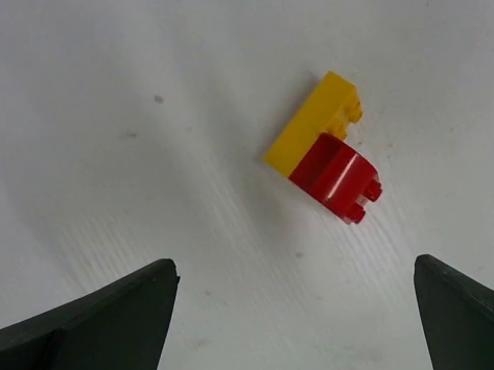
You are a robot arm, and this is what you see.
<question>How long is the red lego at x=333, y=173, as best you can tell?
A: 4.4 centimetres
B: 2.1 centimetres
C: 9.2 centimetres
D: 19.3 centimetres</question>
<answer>A: 4.4 centimetres</answer>
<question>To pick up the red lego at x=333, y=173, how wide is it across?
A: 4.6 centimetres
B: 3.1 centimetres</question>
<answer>B: 3.1 centimetres</answer>
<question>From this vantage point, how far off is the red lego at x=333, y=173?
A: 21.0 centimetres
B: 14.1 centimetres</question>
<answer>A: 21.0 centimetres</answer>
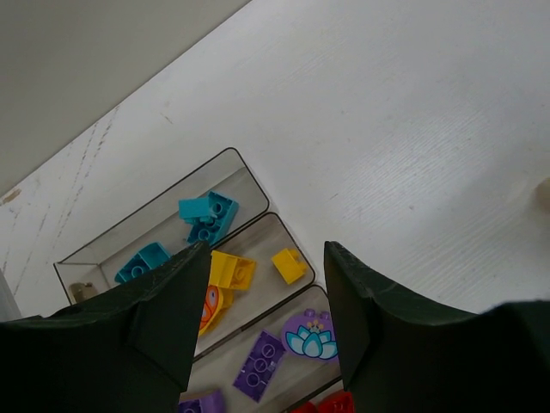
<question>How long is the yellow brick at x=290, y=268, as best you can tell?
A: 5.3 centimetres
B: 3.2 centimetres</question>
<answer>B: 3.2 centimetres</answer>
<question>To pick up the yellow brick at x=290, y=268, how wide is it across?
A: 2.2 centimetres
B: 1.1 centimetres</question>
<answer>A: 2.2 centimetres</answer>
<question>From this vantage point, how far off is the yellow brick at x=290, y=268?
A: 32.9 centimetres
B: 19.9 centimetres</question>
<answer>A: 32.9 centimetres</answer>
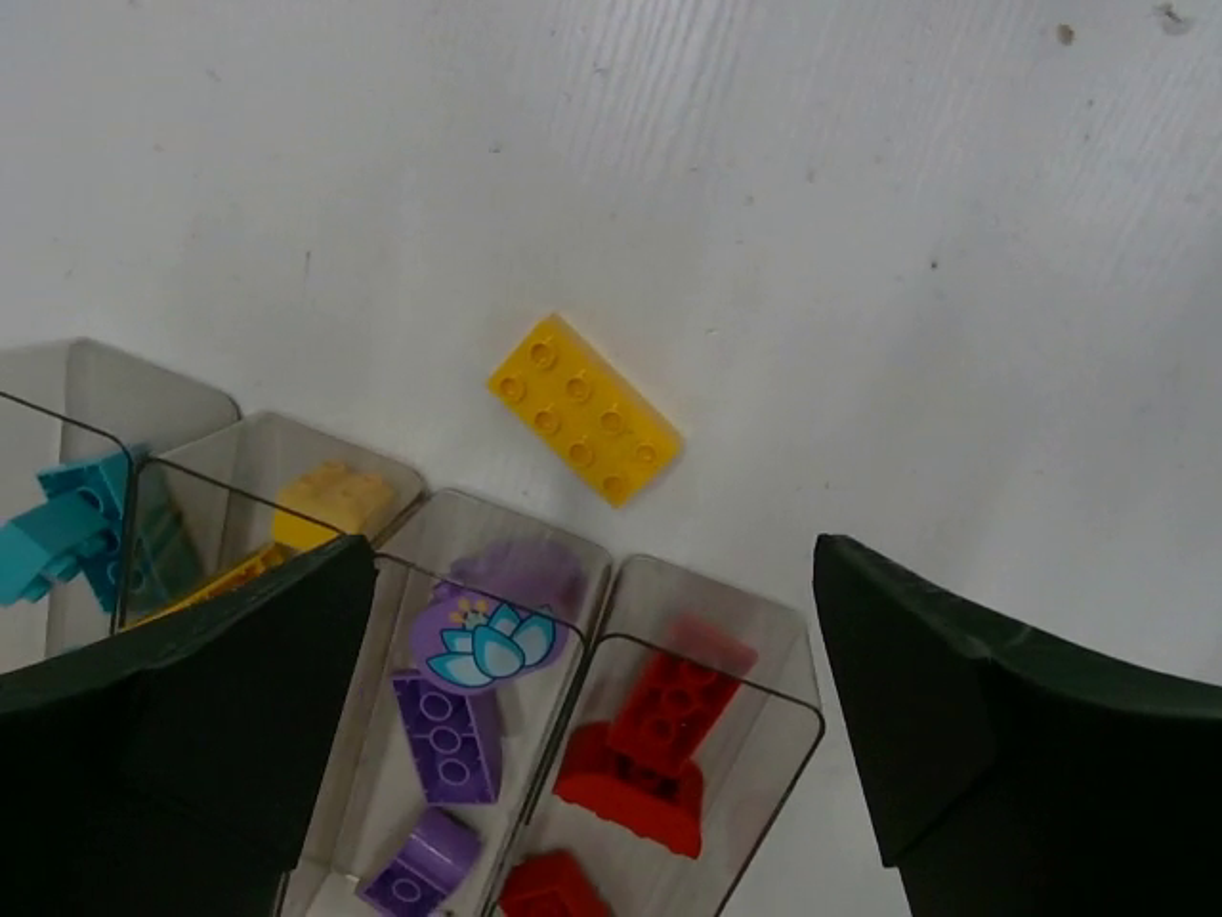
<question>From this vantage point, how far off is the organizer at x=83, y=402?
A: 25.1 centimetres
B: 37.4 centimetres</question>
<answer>A: 25.1 centimetres</answer>
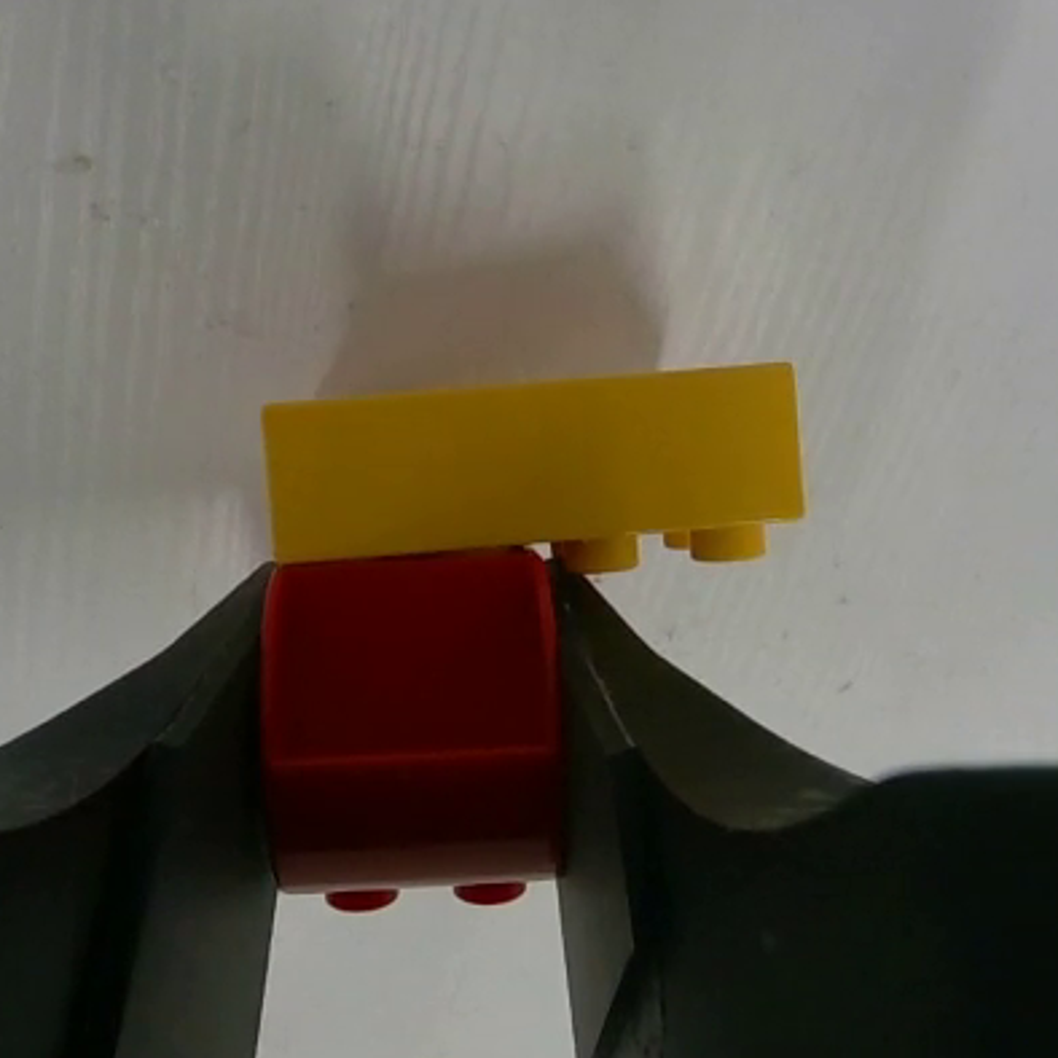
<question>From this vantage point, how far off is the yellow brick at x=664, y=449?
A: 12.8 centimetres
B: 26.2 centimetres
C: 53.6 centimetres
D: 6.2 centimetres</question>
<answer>A: 12.8 centimetres</answer>
